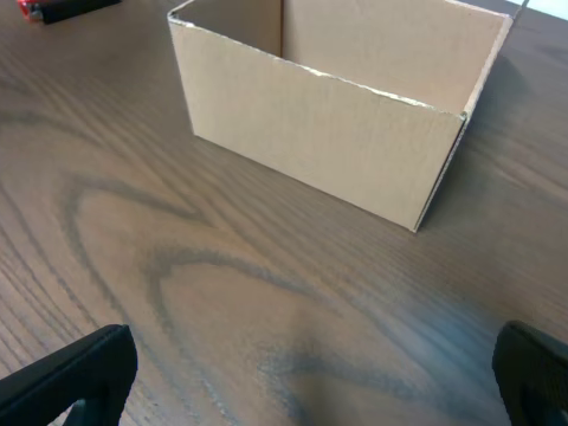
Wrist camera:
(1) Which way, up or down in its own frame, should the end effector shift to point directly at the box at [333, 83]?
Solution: up
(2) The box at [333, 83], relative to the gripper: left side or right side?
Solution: right
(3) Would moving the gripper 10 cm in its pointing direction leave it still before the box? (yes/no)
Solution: yes
